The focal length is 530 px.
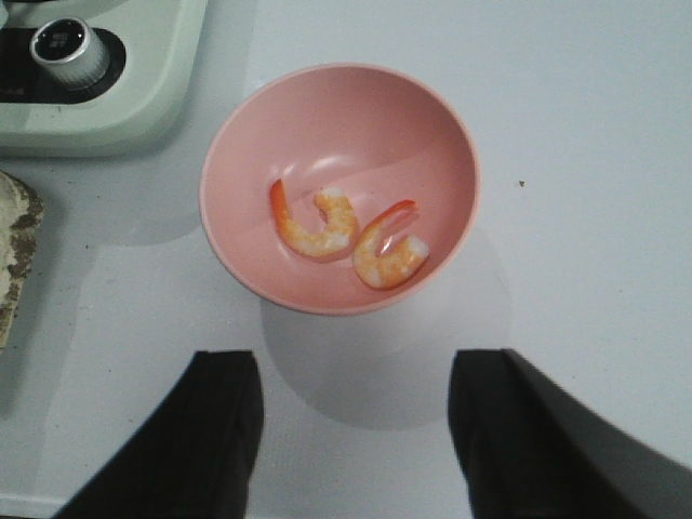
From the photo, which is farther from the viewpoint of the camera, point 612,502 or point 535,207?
point 535,207

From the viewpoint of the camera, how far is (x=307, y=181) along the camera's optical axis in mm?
315

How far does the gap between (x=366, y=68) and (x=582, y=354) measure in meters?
0.19

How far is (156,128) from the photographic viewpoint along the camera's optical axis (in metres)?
0.30

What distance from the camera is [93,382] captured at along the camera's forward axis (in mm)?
289

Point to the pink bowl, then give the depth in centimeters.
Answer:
(443, 142), 27.9 centimeters

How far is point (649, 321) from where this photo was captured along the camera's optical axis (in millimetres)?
278

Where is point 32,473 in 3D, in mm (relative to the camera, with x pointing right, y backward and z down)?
(-163, -273, 115)

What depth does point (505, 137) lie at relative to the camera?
326 mm

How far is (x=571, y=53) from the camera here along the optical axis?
1.135 feet

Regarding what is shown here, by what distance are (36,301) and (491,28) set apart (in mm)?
333

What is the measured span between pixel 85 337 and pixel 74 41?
15.9 cm

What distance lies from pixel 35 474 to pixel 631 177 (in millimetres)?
362

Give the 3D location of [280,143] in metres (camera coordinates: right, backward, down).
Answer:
(-0.040, -0.302, -0.060)

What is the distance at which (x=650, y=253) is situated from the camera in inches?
11.48

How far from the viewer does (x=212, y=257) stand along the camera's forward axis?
31.2 centimetres

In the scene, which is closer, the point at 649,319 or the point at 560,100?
the point at 649,319
